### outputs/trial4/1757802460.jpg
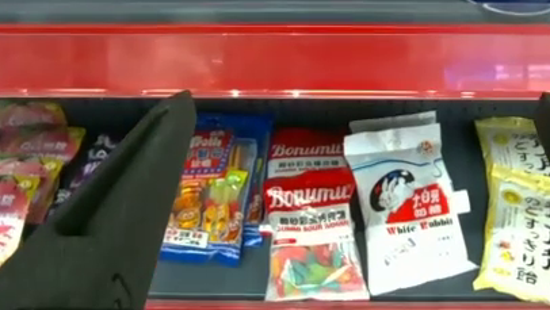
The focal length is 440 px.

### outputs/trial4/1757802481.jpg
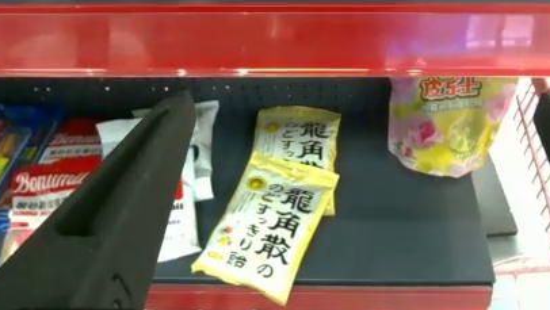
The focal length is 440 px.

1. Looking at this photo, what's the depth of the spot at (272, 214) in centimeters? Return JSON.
{"result_cm": 61}
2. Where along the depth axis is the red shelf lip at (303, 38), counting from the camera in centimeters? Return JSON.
{"result_cm": 25}
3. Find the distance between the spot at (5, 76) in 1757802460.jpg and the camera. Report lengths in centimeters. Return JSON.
{"result_cm": 26}
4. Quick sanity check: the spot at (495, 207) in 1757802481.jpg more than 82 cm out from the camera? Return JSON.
{"result": true}
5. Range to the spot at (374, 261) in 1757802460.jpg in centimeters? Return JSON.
{"result_cm": 57}
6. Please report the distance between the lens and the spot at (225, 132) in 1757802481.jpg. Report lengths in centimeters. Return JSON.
{"result_cm": 73}
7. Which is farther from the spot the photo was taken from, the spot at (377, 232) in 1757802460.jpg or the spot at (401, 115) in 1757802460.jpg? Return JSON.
{"result": "spot at (401, 115) in 1757802460.jpg"}
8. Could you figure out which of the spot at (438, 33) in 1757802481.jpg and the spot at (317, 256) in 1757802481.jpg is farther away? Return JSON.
{"result": "spot at (317, 256) in 1757802481.jpg"}
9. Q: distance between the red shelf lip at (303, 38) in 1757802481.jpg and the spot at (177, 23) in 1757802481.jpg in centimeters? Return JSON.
{"result_cm": 7}
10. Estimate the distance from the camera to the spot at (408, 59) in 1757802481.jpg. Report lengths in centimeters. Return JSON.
{"result_cm": 24}
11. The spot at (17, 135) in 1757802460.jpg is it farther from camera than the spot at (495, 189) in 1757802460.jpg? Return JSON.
{"result": true}
